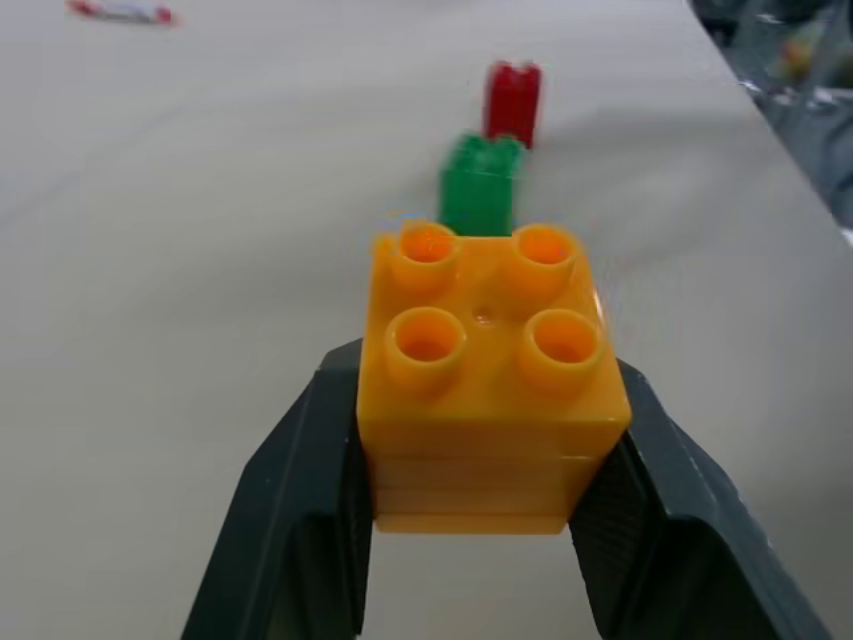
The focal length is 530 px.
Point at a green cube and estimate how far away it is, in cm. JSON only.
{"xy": [481, 167], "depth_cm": 22.2}
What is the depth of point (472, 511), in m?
0.078
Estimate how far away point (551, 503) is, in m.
0.076
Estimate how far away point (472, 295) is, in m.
0.075
